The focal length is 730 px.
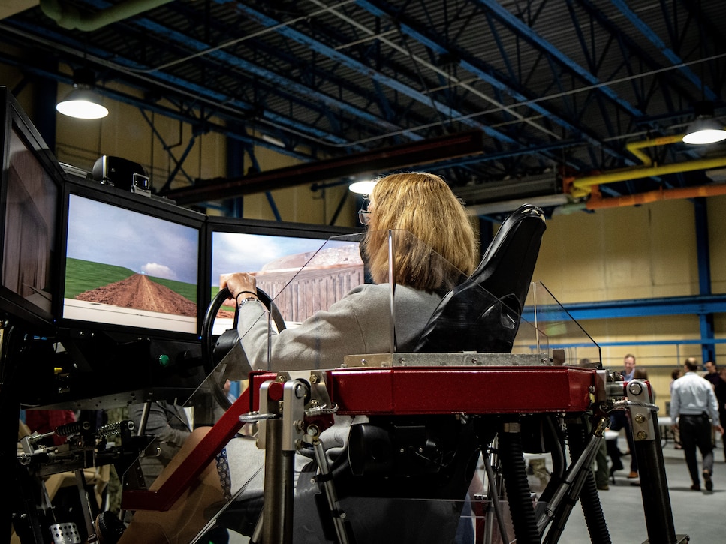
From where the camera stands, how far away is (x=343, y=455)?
1.65 meters

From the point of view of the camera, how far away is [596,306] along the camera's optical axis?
51.3 feet

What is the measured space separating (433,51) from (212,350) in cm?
801

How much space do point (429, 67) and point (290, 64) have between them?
2.07m

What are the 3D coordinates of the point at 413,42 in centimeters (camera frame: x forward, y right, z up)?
(1008, 69, 316)

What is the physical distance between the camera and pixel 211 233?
9.87 feet

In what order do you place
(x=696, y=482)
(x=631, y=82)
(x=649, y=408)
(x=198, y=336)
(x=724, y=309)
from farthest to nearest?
(x=724, y=309) → (x=631, y=82) → (x=696, y=482) → (x=198, y=336) → (x=649, y=408)

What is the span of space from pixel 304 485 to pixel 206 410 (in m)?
0.37

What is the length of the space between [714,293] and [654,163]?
12.9 ft

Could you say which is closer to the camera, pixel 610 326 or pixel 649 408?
pixel 649 408

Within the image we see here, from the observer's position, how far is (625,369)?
11973 mm

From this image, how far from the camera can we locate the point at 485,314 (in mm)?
1729

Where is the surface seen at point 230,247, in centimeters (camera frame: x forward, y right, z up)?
(306, -55, 10)

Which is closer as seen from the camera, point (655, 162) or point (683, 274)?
point (655, 162)

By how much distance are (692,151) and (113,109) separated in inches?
386

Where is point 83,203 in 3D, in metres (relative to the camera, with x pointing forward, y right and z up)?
(2.41, -0.92, 0.22)

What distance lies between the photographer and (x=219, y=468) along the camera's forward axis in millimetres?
1738

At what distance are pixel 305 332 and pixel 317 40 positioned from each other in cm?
761

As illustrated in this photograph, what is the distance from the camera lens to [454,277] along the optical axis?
1773 millimetres

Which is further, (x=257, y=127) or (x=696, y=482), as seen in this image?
(x=257, y=127)

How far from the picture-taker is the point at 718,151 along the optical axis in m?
11.5

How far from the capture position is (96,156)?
1074 centimetres

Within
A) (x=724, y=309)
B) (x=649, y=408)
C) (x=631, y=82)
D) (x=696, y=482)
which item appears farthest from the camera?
(x=724, y=309)
